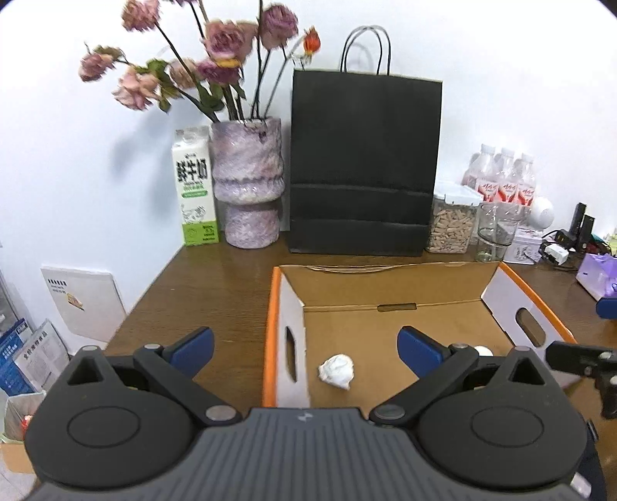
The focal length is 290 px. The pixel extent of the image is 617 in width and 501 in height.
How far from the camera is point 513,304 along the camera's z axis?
32.0 centimetres

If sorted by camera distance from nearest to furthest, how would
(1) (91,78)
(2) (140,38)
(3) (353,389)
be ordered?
(3) (353,389)
(1) (91,78)
(2) (140,38)

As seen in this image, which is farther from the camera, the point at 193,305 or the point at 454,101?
the point at 454,101

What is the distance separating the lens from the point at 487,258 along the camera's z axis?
1.614ft

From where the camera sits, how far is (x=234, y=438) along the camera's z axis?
50 millimetres

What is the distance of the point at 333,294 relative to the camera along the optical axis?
1.217 feet

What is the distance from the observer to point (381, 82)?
39.3 centimetres

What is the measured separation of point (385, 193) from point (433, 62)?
0.312 meters

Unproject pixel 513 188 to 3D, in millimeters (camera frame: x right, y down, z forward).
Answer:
(461, -155, 505)

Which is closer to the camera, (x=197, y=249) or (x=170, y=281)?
(x=170, y=281)

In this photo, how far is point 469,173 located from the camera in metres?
0.529

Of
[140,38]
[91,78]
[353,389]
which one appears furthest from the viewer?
[140,38]

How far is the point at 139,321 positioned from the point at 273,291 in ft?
0.711

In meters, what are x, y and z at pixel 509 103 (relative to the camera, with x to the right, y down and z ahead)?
(0.458, -0.349, 0.455)

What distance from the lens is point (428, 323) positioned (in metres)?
0.355

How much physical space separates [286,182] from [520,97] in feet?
1.898

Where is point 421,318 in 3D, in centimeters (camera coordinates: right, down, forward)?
(15.7, 8.2, 36.5)

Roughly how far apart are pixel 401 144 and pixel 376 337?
12.20 inches

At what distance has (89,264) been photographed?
730 millimetres

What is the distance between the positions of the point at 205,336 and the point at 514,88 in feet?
2.407

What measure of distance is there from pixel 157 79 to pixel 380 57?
381 mm

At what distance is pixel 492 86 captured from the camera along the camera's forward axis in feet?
1.457

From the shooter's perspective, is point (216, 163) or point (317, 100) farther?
point (216, 163)
